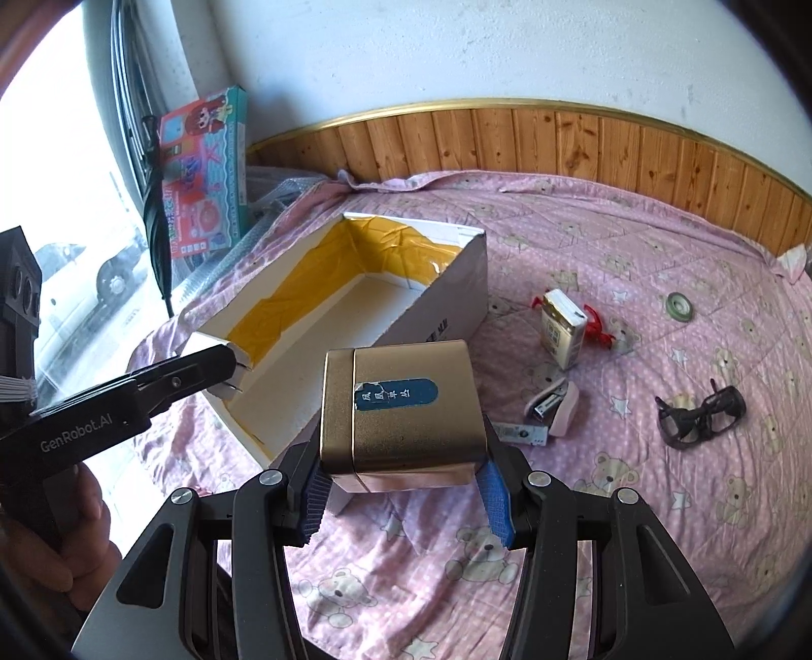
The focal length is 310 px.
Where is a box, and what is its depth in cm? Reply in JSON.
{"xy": [201, 136], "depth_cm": 61.0}
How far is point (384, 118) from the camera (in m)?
0.63
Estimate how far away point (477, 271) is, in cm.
32.5
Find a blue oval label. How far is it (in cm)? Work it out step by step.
Location: (384, 395)
Endpoints: (354, 397), (438, 390)
Span in pixels = √((438 - 354)² + (397 - 390)²) = 84 px
Physical span ≈ 2.7 cm
Depth = focal length × physical span / span in pixels = 310 × 2.7 / 84 = 10.0 cm
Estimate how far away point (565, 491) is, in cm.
6.8
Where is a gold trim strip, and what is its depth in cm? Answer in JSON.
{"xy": [455, 104], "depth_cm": 53.6}
